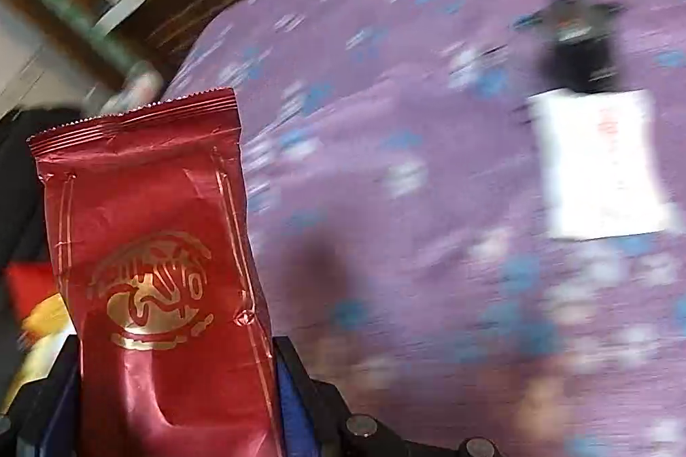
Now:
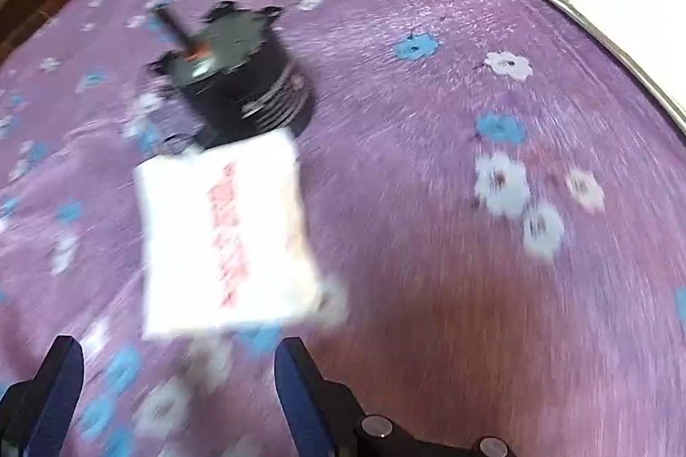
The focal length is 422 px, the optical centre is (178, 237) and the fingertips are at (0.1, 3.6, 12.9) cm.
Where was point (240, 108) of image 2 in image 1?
[589, 73]
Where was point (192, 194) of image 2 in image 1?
[586, 126]
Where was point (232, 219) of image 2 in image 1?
[619, 148]
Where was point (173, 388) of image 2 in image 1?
[582, 287]
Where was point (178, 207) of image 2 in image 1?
[577, 133]
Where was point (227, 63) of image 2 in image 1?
[597, 34]
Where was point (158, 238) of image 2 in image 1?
[565, 155]
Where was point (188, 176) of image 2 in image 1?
[580, 111]
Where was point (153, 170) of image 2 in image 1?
[553, 102]
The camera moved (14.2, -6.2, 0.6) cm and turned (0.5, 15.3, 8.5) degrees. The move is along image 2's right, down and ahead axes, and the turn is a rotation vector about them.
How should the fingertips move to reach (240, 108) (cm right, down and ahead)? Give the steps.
Match in image 1: (589, 73)
Lens distortion: too large to triangulate
Estimated depth: about 17.9 cm
Right of the camera: about 2.8 cm
Down from the camera: about -5.7 cm
Offset = (right, down, depth) - fingertips = (2.8, -5.7, 17.9) - (0.1, 3.6, 12.9) = (2.7, -9.3, 5.0) cm
Between the fingers? no
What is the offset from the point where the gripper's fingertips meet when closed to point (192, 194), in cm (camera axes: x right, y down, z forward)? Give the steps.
Match in image 1: (586, 126)
Lens distortion: too large to triangulate
Estimated depth: about 17.5 cm
Right of the camera = (x - centre x) * depth / focal length = (192 - 178) * 17.5 / 422 = 0.6 cm
Down from the camera = (y - centre y) * depth / focal length = (194 - 237) * 17.5 / 422 = -1.8 cm
Offset = (right, down, depth) - fingertips = (0.6, -1.8, 17.5) - (0.1, 3.6, 12.9) = (0.5, -5.4, 4.6) cm
Between the fingers? no
